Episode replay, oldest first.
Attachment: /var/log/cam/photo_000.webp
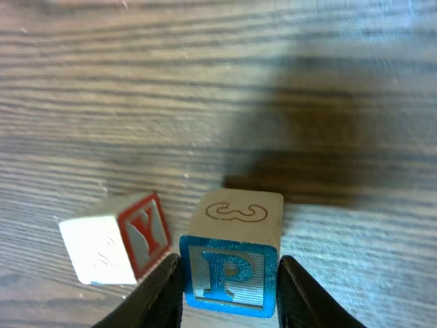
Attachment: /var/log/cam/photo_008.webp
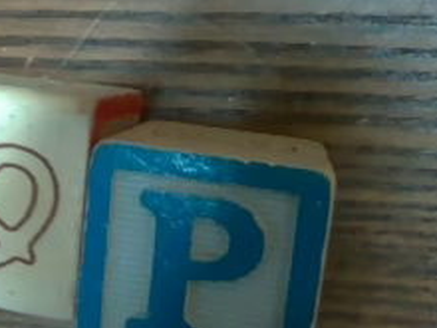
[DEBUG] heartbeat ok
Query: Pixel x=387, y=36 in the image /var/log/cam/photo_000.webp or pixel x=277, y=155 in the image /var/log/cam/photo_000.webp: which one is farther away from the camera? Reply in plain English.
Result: That would be pixel x=277, y=155 in the image /var/log/cam/photo_000.webp.
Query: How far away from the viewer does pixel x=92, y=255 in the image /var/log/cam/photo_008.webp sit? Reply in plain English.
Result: Depth: 0.079 m.
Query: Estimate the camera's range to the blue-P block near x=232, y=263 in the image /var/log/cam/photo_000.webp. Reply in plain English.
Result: It's 0.089 m away.
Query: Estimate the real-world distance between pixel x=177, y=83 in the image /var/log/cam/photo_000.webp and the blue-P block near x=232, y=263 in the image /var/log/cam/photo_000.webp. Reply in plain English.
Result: ~0.074 m
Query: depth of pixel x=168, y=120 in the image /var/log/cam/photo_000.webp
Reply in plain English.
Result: Roughly 0.128 m from the viewpoint.
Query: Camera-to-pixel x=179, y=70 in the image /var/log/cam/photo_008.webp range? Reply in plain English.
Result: That's 0.106 m.
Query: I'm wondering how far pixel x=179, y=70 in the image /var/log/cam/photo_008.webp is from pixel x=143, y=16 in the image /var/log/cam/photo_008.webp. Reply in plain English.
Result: That's roughly 0.011 m.
